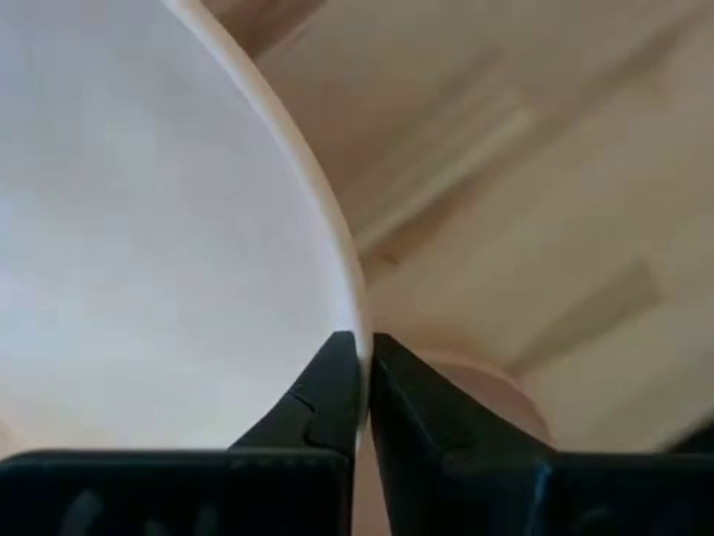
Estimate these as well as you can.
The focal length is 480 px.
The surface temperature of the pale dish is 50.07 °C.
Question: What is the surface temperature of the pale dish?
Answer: 50.07 °C

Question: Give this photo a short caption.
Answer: Gripper holding a pale dish's rim

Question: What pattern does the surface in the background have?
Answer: It has a wood grain pattern with lighter and darker strips running diagonally.

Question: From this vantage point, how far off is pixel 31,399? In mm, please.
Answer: 155 mm.

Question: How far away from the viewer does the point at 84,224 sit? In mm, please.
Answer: 133 mm.

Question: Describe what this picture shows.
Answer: Dark gripper fingers are closed around the rim of a large pale, rounded dish, with a pinkish object partly visible behind them.

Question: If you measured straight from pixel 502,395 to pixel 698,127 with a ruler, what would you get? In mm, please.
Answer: 154 mm.

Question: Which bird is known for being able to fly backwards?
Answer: The hummingbird

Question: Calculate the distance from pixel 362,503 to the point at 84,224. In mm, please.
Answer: 219 mm.

